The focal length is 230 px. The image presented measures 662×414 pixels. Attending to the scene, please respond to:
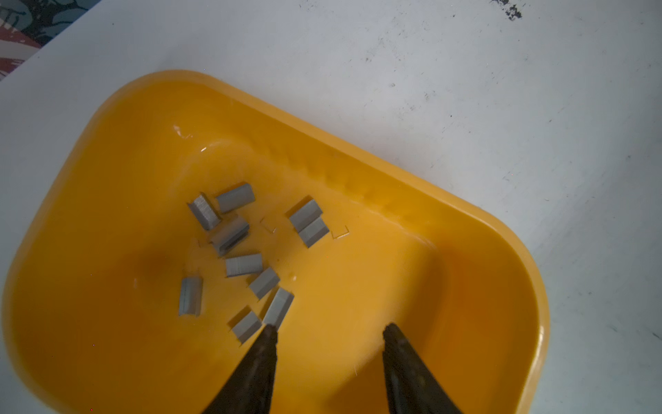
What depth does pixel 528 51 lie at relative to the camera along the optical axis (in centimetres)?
18.9

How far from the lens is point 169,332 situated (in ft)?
0.52

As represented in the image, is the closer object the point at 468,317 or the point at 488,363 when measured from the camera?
the point at 488,363

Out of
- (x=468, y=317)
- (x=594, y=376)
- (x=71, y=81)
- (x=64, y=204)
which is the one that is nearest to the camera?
(x=64, y=204)

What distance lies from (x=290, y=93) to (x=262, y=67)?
32mm

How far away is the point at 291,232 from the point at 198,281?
7.5cm

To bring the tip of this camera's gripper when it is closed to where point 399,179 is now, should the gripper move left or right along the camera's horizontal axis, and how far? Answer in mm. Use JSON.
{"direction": "right", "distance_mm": 35}

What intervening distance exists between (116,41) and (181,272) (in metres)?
0.19

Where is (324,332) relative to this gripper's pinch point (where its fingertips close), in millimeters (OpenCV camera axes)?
(-3, 37, 74)

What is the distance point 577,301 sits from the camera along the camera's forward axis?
17.0cm

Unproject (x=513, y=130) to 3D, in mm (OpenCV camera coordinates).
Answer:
(145, -52, 183)

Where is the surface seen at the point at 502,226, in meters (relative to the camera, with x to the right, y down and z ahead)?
(0.082, 0.011, 0.111)

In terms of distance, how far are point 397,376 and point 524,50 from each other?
0.802 ft

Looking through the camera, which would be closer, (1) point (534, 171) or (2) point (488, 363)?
(2) point (488, 363)

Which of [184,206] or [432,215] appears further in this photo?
[184,206]

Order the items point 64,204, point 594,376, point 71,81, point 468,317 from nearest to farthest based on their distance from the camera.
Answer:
1. point 64,204
2. point 468,317
3. point 594,376
4. point 71,81

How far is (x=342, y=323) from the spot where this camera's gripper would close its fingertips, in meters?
0.08

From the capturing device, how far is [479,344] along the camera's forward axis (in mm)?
131

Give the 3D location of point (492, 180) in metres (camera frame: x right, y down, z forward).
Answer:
(0.126, -0.015, 0.180)

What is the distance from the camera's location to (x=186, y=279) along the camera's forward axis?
0.17m

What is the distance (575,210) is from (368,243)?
0.523 ft

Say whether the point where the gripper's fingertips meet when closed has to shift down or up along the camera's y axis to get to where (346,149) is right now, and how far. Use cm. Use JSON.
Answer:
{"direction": "up", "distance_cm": 7.5}

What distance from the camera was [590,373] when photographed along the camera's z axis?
0.544 feet

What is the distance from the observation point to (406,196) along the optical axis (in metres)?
0.13

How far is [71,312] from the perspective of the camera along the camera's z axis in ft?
0.42

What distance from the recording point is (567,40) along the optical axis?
7.47 inches

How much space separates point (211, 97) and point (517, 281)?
0.591 ft
